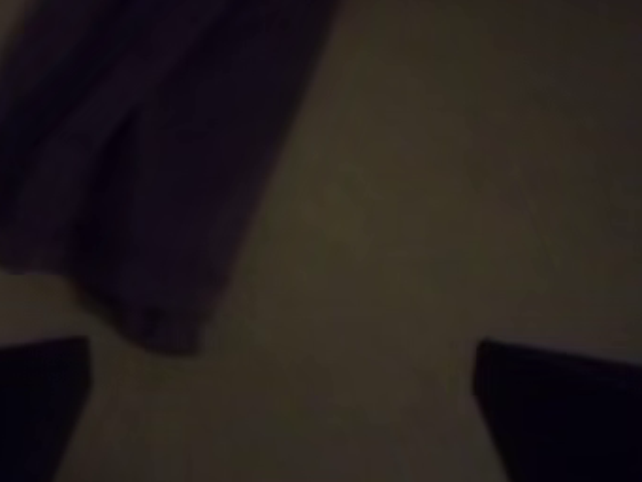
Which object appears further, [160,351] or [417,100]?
[417,100]

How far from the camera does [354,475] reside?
25.2cm

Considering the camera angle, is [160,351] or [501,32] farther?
[501,32]

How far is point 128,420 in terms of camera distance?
0.250 meters

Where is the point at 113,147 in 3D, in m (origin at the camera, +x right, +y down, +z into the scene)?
(-0.080, -0.036, 0.241)

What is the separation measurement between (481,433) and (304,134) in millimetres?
146

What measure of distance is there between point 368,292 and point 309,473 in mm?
77

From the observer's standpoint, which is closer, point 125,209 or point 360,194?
point 125,209

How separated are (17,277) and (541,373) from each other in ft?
0.791

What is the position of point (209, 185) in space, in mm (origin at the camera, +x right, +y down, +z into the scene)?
(-43, -21, 248)

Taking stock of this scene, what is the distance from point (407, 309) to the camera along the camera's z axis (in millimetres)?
262

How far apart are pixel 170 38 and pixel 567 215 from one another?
18.5cm

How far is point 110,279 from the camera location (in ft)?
0.774

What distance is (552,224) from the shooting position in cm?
26.9

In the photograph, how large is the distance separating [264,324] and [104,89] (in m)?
0.113

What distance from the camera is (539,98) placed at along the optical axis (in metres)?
0.277

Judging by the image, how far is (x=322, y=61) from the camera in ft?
0.899

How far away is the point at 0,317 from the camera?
0.830 feet

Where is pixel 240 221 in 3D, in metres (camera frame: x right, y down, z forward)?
(-0.032, -0.008, 0.254)

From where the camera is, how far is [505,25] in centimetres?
28.1

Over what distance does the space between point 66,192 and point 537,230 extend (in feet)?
0.640
